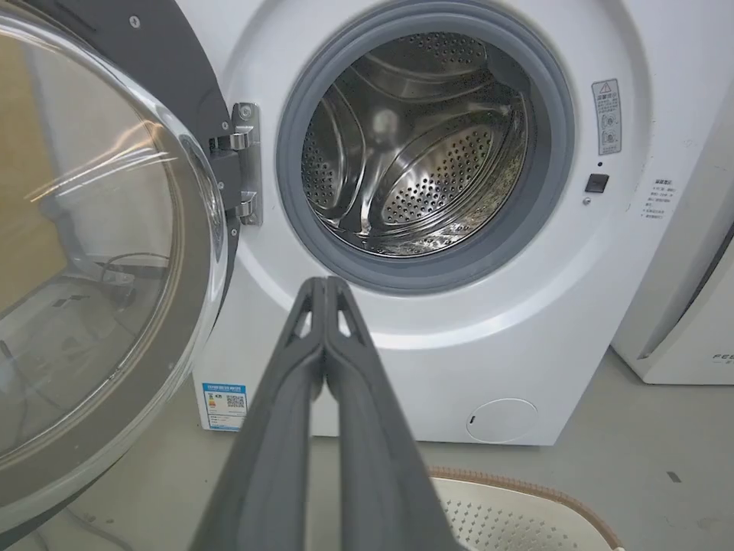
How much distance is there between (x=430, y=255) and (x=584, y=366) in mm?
288

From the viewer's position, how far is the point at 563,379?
58.7 centimetres

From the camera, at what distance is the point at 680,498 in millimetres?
637

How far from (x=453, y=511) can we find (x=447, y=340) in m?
0.215

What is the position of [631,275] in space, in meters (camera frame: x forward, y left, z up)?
(0.496, -0.333, 0.001)

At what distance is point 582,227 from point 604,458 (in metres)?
0.468

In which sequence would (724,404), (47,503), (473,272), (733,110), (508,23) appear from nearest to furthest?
(47,503), (508,23), (473,272), (733,110), (724,404)

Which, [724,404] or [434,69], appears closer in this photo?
[434,69]

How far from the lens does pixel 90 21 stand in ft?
0.690

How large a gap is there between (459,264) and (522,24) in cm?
27.4

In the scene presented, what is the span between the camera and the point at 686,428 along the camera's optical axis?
2.530 feet

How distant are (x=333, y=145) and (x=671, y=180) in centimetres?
55.6

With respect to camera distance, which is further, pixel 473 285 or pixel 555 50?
pixel 473 285

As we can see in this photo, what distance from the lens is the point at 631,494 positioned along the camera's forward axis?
0.638 meters

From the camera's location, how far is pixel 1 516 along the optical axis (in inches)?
8.32

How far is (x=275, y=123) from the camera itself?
40.0cm

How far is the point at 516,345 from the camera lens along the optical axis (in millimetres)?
548

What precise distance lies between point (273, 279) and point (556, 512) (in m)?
0.447

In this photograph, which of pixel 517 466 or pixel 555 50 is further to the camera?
pixel 517 466

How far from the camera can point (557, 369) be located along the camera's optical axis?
1.887 ft

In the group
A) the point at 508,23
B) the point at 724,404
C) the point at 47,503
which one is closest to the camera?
the point at 47,503

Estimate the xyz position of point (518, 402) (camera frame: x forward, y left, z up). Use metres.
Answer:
(0.608, -0.235, -0.199)

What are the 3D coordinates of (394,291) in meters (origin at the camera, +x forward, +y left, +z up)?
(0.517, -0.035, -0.023)
